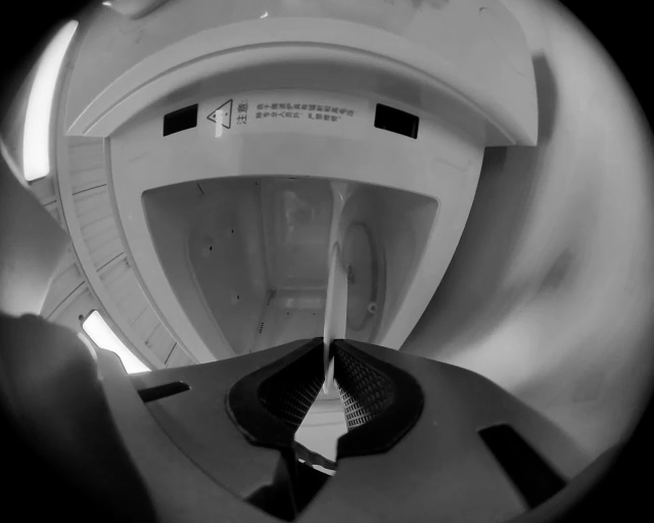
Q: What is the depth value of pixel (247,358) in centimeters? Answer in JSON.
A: {"answer_cm": 6.6}
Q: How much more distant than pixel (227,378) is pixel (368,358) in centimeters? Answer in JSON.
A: {"answer_cm": 2.7}
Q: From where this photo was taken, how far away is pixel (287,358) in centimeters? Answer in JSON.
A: {"answer_cm": 7.2}
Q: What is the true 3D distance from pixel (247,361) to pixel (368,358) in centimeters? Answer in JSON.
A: {"answer_cm": 6.2}
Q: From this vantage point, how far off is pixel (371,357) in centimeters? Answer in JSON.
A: {"answer_cm": 7.2}
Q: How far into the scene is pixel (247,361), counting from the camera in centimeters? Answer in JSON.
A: {"answer_cm": 6.3}
